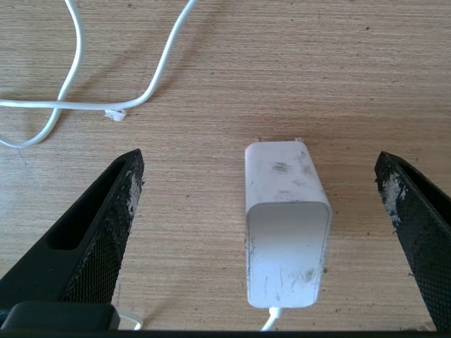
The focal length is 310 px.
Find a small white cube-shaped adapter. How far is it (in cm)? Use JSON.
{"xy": [289, 211], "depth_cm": 10.2}
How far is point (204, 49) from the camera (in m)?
0.140
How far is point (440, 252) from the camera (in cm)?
7.9
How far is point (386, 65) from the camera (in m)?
0.143
